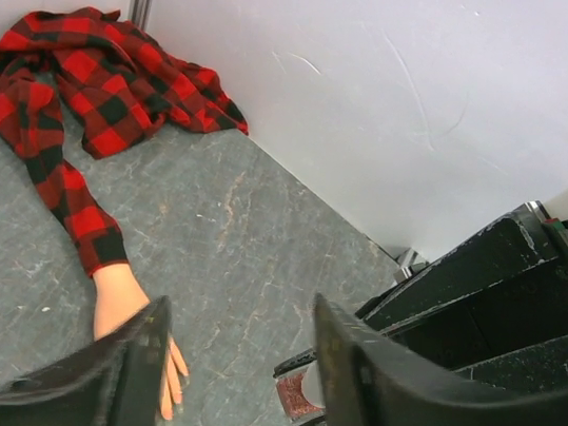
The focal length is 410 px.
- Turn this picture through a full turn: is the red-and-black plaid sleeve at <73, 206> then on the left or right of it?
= left
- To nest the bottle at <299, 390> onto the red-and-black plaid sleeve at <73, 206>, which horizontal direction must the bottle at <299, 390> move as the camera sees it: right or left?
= left
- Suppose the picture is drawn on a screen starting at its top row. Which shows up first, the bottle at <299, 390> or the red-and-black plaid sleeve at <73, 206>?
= the red-and-black plaid sleeve
